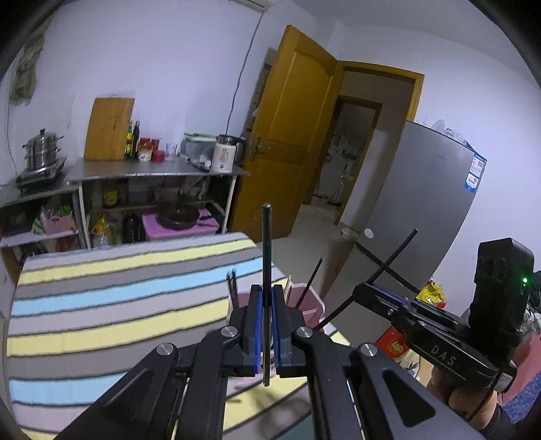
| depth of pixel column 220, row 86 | 1304 mm |
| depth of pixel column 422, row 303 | 163 mm |
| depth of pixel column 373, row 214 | 1032 mm |
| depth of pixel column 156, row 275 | 447 mm |
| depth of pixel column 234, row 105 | 1475 mm |
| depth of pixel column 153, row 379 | 50 mm |
